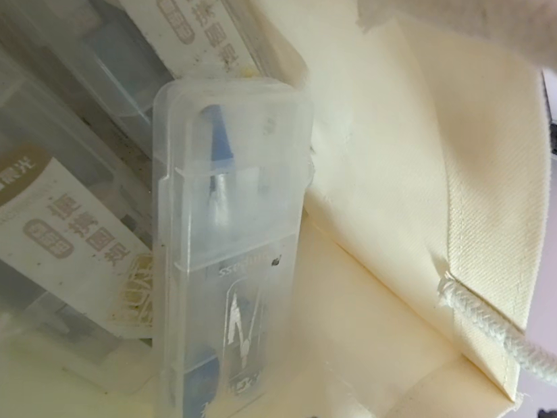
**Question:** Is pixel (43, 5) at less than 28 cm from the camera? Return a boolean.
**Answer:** True

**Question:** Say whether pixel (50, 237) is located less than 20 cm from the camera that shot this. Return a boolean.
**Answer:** True

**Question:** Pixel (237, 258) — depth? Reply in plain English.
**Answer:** 15.4 cm.

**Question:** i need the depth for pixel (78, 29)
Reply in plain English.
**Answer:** Its depth is about 12.3 cm.

